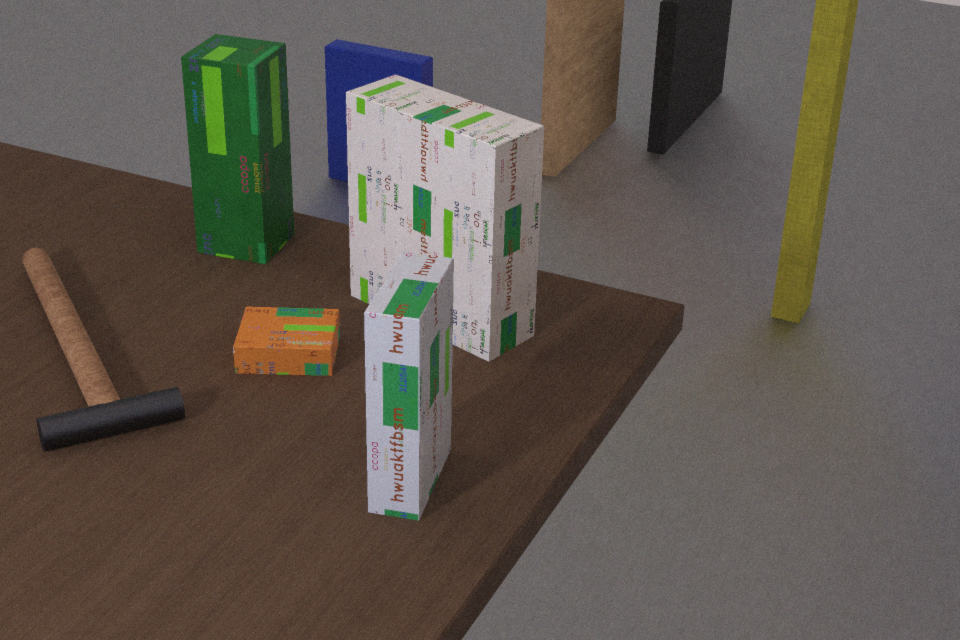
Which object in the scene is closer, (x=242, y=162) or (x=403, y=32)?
(x=242, y=162)

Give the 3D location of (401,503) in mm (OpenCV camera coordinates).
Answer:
(-57, 133, 1036)

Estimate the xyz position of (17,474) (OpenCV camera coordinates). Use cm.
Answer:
(-35.0, 11.7, 107.9)

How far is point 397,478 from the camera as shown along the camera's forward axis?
1.026m

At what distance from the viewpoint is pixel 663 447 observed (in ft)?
8.863

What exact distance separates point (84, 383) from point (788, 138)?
3.183 m

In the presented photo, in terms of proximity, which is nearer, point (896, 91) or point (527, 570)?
point (527, 570)

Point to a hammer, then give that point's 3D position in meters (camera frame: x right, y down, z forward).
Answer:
[90,374], at (-0.316, 0.044, 1.157)

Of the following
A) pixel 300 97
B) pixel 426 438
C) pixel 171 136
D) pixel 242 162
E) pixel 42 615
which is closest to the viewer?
pixel 42 615

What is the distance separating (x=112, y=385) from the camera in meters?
1.153

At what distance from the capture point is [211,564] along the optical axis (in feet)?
3.259

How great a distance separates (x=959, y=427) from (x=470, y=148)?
1.914 meters

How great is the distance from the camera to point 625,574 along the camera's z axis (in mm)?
2377

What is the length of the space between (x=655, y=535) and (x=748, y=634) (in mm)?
274

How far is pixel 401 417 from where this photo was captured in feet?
3.278

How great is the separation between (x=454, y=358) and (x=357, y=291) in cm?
13.8

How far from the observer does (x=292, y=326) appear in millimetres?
1227

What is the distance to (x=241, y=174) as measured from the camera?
4.404ft
